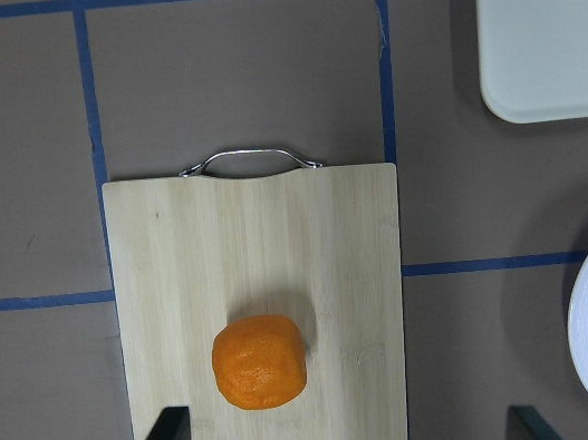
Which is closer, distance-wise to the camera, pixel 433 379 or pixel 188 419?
pixel 188 419

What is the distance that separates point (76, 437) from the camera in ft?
1.533

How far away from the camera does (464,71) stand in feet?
1.380

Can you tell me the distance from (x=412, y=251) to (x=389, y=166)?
0.248 ft

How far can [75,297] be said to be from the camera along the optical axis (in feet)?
1.478

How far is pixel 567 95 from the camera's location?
0.417 metres

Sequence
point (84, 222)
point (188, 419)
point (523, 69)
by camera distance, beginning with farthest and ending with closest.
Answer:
point (84, 222)
point (523, 69)
point (188, 419)

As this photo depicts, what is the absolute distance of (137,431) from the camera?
1.494 ft

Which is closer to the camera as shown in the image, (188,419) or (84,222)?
(188,419)

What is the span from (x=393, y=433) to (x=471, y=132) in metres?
0.270

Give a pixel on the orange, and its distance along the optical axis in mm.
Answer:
[260, 362], 374 mm

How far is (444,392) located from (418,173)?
19.7cm

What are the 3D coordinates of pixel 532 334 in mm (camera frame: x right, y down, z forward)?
(209, 101, 446)

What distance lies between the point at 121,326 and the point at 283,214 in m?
0.170

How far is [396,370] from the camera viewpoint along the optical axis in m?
0.445

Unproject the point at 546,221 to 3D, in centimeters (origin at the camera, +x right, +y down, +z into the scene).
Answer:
(21.3, 0.1, 43.4)

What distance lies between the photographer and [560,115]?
0.418 m

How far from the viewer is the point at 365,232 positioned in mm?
431
